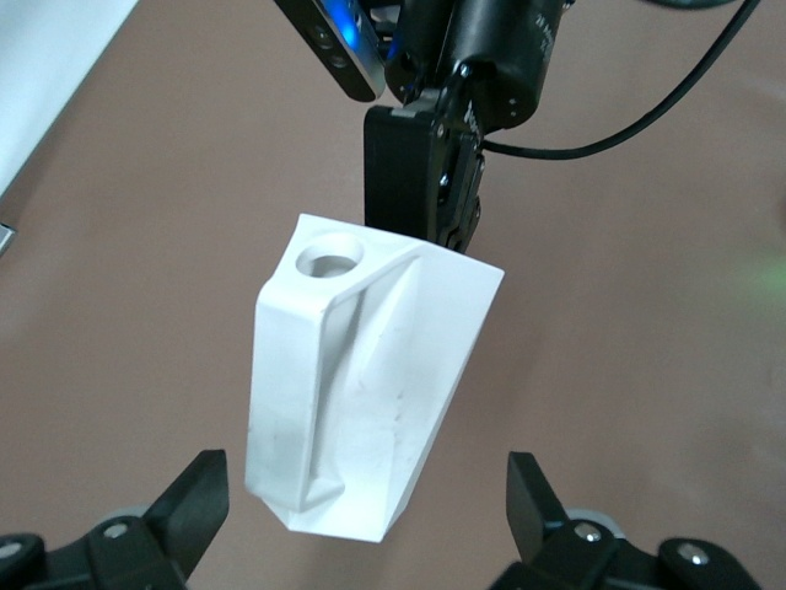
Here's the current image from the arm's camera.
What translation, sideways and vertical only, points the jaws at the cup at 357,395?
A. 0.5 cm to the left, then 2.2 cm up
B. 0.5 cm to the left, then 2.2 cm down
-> A
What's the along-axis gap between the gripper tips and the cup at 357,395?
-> 2.6 cm.
